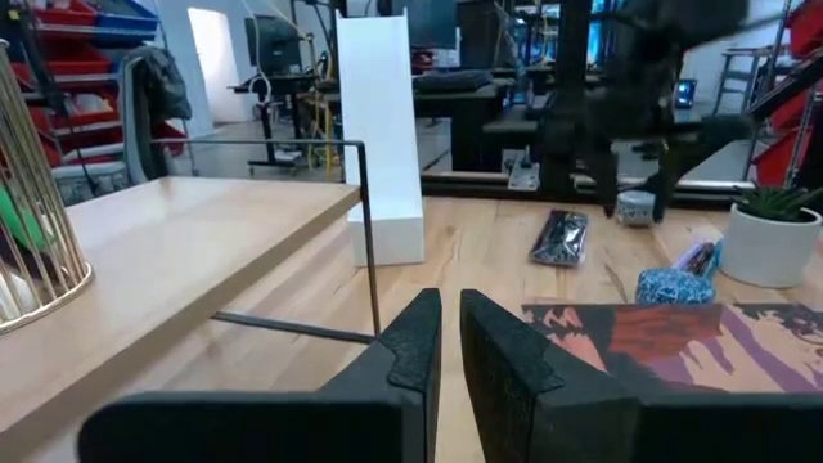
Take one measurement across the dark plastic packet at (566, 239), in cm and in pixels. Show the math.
Real size ≈ 5.7 cm
Opposite edges: (539, 235), (584, 242)
Size in pixels = sqrt((584 - 539)^2 + (242 - 235)^2) = 46 px
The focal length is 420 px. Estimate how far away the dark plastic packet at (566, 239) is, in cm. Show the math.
Distance from the camera = focal length * real size / size in pixels = 420 * 5.7 / 46 = 52.0 cm
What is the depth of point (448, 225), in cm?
64.9
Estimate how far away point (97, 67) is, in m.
3.149
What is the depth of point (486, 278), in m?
0.485
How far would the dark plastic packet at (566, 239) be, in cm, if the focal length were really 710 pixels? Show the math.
Distance from the camera = focal length * real size / size in pixels = 710 * 5.7 / 46 = 88.0 cm
